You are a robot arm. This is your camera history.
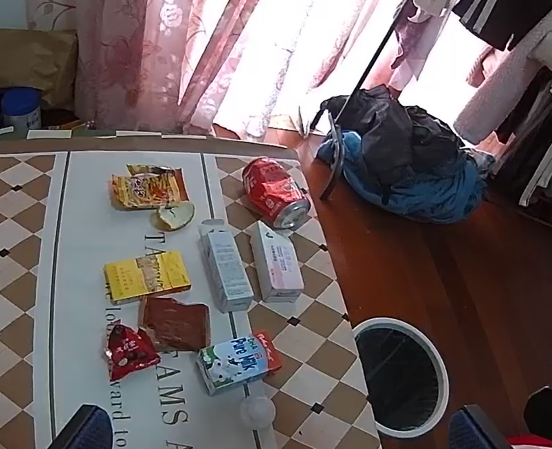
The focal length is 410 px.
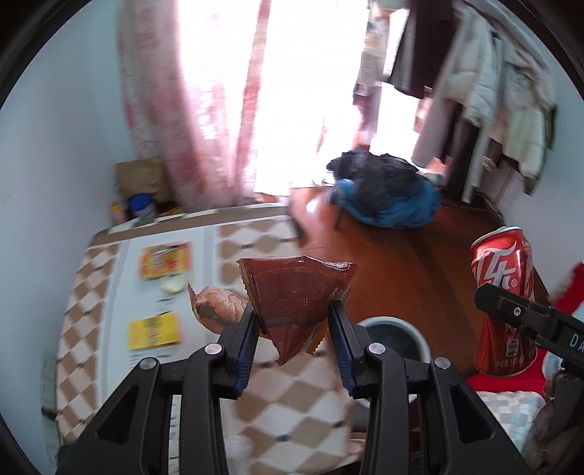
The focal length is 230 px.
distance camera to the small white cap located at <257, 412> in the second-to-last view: 0.416 meters
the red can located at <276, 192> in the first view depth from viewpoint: 0.602 meters
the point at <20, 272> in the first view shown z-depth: 0.449 meters
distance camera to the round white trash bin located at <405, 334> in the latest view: 0.539 meters
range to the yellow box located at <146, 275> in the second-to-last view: 0.493 meters
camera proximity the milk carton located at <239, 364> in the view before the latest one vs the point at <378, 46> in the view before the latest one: the milk carton located at <239, 364> in the view before the latest one
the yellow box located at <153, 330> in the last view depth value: 0.309 meters
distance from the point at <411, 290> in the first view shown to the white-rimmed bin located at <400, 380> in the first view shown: 0.463 meters
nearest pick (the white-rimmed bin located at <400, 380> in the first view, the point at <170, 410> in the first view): the point at <170, 410> in the first view
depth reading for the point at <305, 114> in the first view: 1.551 meters
